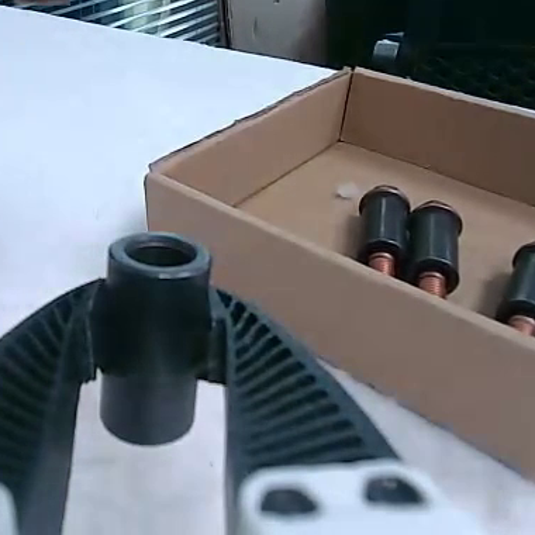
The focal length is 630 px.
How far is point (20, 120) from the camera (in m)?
0.422
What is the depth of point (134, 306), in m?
0.113
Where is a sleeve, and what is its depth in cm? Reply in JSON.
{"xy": [156, 325], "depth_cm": 11.4}
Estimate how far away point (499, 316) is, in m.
0.227
